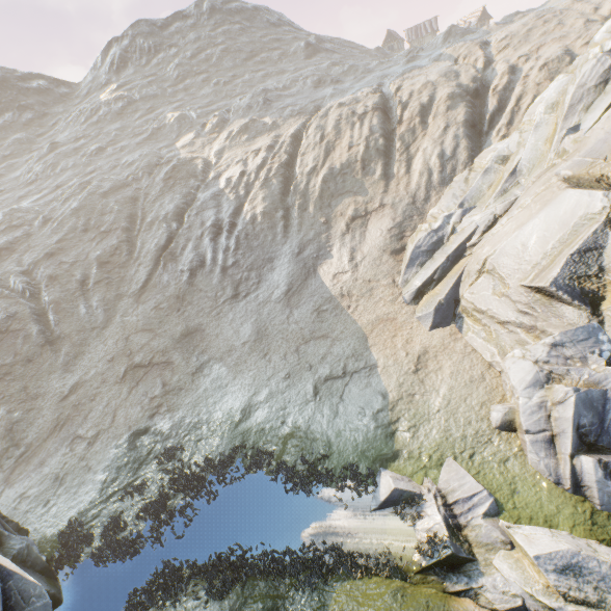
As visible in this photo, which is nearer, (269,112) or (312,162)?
(312,162)

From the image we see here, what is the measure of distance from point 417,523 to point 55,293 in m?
30.6

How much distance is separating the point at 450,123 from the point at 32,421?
3540 centimetres

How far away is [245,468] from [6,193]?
60085 millimetres

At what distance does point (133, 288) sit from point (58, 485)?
50.5ft

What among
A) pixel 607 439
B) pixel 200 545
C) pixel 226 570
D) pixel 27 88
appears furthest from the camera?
pixel 27 88

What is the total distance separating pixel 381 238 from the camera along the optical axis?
22.7m

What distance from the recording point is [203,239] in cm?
2873

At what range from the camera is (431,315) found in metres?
16.7

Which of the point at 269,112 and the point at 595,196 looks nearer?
the point at 595,196

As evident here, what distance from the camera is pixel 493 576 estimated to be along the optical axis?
27.6ft

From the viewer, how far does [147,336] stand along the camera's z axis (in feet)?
75.6

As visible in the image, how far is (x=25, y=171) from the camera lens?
53.5m

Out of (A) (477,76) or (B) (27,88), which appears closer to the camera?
(A) (477,76)

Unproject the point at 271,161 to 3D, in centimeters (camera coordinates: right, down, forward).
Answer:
(-353, -1479, 3446)

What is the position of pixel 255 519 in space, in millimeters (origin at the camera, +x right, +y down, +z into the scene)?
(-1867, 7863, 12023)

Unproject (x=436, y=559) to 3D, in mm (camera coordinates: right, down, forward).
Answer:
(3527, 6850, 8927)

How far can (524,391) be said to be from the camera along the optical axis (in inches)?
445

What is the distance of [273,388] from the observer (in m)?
17.4

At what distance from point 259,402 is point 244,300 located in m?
8.89

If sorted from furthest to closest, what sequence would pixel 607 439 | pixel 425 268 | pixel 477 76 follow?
1. pixel 477 76
2. pixel 425 268
3. pixel 607 439

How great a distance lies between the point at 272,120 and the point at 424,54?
2732cm

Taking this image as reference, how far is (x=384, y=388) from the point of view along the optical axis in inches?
588
